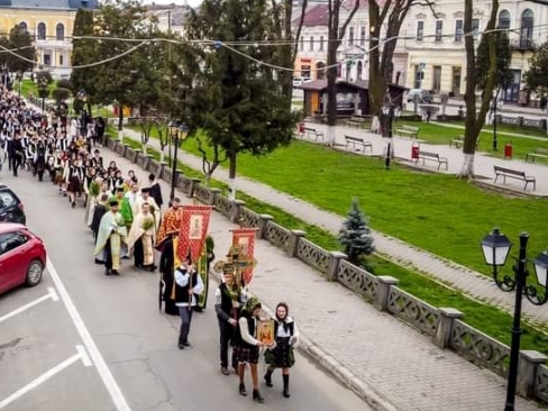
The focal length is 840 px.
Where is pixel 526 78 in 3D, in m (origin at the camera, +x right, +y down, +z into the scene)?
(15.68, -7.97, 53.88)

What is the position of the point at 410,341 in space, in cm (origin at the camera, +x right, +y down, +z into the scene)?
(221, 222, 1400)

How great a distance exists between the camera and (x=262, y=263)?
744 inches

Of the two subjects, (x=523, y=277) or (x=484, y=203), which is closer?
(x=523, y=277)

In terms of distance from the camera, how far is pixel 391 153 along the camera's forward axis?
1430 inches

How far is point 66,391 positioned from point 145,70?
28.5 m

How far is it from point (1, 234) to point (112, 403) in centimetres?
571

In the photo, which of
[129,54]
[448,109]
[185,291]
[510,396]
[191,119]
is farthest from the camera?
[448,109]

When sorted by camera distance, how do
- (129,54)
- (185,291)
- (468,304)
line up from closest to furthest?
(185,291) → (468,304) → (129,54)

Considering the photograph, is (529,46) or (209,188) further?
(529,46)

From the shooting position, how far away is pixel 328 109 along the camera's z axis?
42.9 m

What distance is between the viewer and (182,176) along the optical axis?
91.4 feet

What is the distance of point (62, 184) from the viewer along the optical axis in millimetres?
26465

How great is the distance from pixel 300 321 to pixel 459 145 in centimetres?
3026

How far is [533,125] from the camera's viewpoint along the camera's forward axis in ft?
177

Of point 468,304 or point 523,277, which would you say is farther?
point 468,304

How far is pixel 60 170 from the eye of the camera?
26422 mm

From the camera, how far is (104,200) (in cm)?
1891

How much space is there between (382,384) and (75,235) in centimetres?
1115

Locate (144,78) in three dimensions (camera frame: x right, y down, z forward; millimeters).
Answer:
(-5962, -5867, 38345)

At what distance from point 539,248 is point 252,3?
10.1 metres

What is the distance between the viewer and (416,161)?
121 ft

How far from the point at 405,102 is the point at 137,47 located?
39.5 metres
